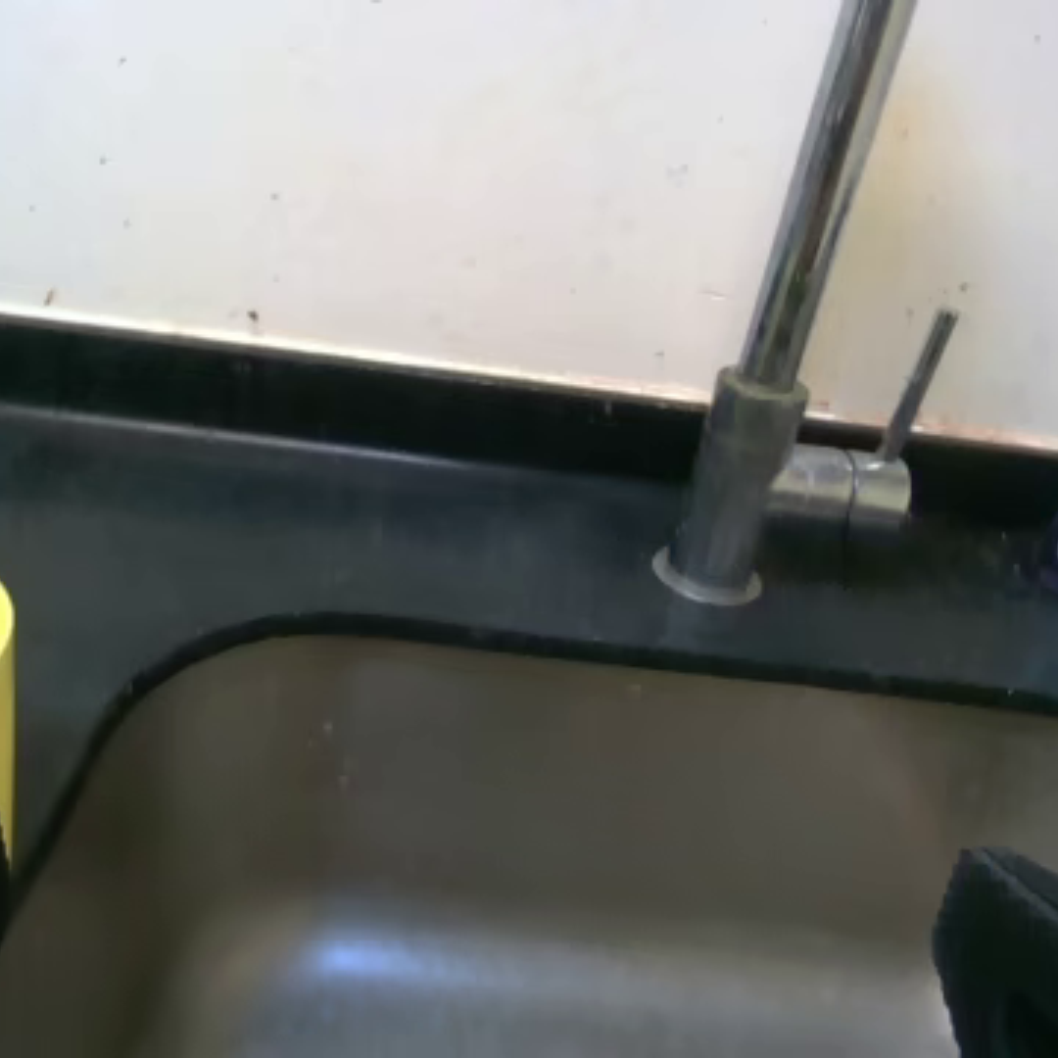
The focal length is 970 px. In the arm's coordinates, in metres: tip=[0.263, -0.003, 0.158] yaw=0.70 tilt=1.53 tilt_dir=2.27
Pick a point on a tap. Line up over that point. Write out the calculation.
Tap: at (794, 295)
Where the gripper would land: below the picture
Error right in the picture ≈ 0.113 m
Error up in the picture ≈ 0.283 m
Picture right, in the arm's axes = (cos(yaw), sin(yaw)) = (cos(0.70), sin(0.70)) = (0.765, 0.644)
Picture up, in the arm's axes = (-sin(yaw), cos(yaw)) = (-0.644, 0.765)
Move = error right · picture right + error up · picture up = 0.113 · (0.765, 0.644) + 0.283 · (-0.644, 0.765) = (-0.096, 0.289) m
Target = tip + move = (0.263, -0.003) + (-0.096, 0.289) = (0.167, 0.286) m
Length of the move = √((-0.096)² + 0.289²) = 0.305 m
Lined up before moving (within 0.02 m)? 0.305 ≥ 0.02, so no
